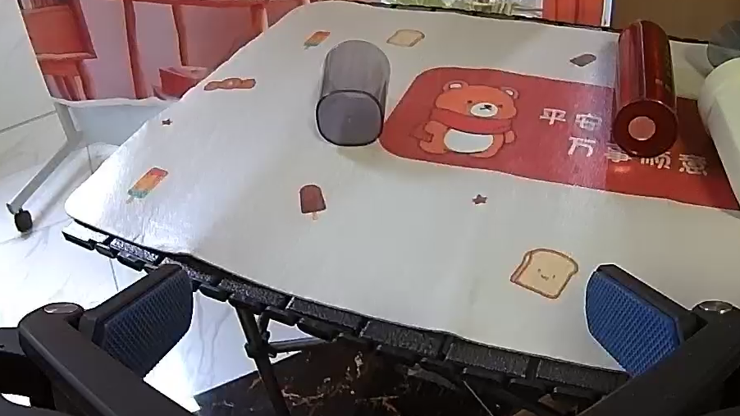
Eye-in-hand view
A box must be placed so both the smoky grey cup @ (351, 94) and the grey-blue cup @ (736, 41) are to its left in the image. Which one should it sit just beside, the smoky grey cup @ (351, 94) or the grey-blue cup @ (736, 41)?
The grey-blue cup.
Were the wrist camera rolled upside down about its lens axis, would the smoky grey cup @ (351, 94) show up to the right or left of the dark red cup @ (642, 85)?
Right.
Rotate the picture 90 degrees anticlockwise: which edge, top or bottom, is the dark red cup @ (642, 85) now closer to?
Top.
